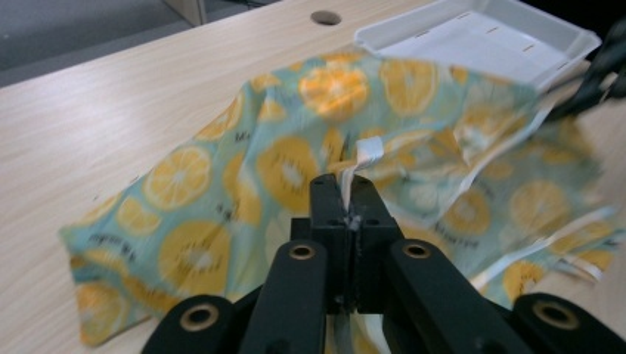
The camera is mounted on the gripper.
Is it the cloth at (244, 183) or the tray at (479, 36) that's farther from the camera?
The tray, I'd say.
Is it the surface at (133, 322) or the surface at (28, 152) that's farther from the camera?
The surface at (28, 152), I'd say.
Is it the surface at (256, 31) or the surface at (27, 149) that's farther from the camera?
The surface at (256, 31), I'd say.
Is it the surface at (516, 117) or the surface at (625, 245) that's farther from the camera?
The surface at (625, 245), I'd say.
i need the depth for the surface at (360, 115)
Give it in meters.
Approximately 0.232 m.
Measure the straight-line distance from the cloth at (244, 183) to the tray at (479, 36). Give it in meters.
Just about 0.494 m.
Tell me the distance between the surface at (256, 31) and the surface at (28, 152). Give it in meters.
0.335 m
